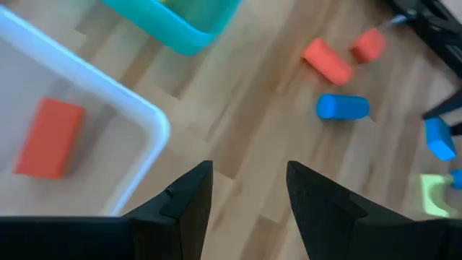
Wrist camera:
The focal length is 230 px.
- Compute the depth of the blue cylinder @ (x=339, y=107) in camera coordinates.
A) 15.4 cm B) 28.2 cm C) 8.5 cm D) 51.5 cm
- B) 28.2 cm
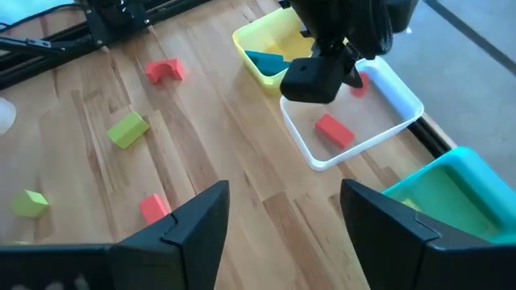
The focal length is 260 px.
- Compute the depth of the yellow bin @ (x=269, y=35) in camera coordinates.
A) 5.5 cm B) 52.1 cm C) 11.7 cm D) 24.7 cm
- B) 52.1 cm
